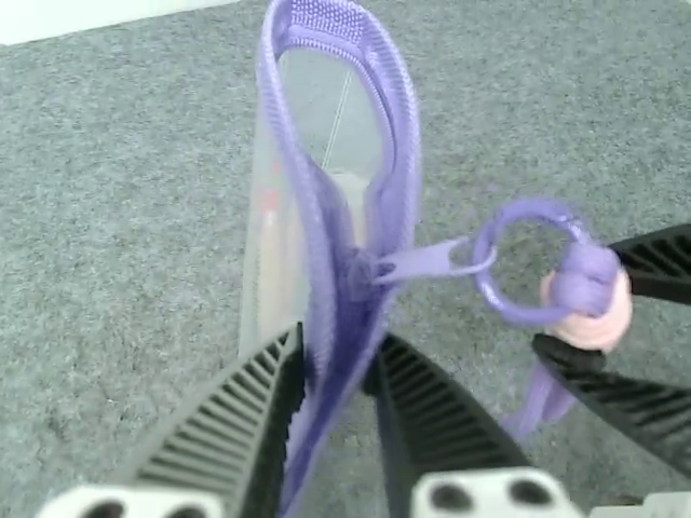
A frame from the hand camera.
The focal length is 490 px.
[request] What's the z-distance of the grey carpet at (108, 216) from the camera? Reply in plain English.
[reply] Depth: 34 cm.
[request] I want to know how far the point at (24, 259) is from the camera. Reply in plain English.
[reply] Roughly 32 cm.
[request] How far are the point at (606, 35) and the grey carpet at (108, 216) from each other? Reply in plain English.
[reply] ~52 cm
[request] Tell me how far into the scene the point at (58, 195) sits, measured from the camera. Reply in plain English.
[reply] That's 34 cm.
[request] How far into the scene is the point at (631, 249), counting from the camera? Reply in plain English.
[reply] I'd say 12 cm.
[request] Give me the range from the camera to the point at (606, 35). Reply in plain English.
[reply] About 52 cm from the camera.
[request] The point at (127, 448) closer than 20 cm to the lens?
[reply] No.
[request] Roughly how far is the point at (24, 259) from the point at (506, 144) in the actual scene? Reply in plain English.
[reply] 38 cm
